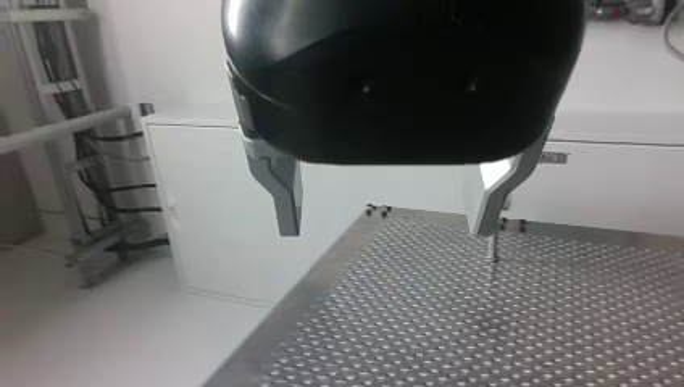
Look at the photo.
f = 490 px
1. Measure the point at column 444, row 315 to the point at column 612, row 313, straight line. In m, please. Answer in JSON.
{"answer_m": 0.20}
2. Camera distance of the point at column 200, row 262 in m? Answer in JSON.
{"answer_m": 1.88}
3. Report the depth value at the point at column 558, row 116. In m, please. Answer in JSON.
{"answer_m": 1.36}
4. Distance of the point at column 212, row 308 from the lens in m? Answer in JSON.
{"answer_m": 1.89}
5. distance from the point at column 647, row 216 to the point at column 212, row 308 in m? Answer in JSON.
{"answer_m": 1.48}
